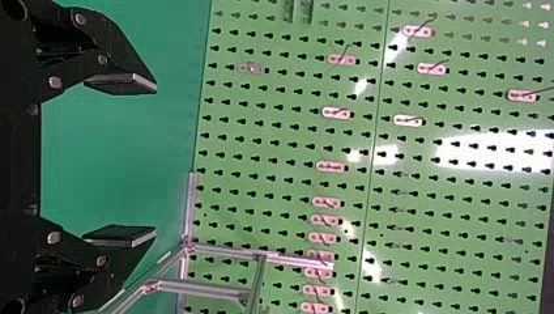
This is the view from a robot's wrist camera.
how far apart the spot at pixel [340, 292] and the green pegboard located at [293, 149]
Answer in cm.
~42.1cm
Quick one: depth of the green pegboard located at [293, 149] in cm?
~79.0cm
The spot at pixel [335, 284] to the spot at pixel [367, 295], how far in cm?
~9.8cm
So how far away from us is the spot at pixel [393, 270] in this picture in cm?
~78.3cm
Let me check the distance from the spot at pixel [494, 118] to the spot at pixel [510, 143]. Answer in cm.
~8.1cm
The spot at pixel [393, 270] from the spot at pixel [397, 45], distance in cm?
~62.6cm
